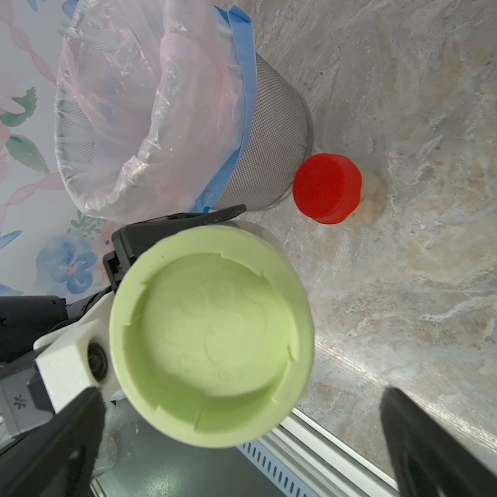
Q: Tearing strips off a print of this image starting at its bottom, which of the green lid seen at [212, 323] or the red lid seen at [326, 187] is torn away first?
A) the green lid
B) the red lid
A: A)
Q: The red lid seen at [326, 187] lands on which side, right or left, if the image is flipped top-to-bottom?
A) right
B) left
A: A)
Q: If the robot kept only the left half of the image, would the red lid seen at [326, 187] still be visible?
A) no
B) yes
A: A)
